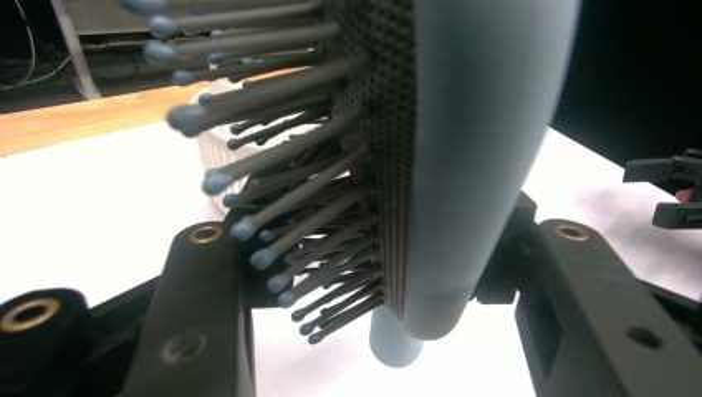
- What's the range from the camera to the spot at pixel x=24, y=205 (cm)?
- approx. 27.3 cm
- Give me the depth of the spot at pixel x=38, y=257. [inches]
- approx. 9.7 in
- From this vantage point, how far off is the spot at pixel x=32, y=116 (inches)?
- approx. 14.6 in
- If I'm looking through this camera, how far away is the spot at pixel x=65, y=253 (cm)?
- approx. 25.2 cm
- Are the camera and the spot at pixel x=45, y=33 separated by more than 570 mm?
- yes
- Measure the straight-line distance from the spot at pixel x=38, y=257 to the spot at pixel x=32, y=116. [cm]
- approx. 21.3 cm
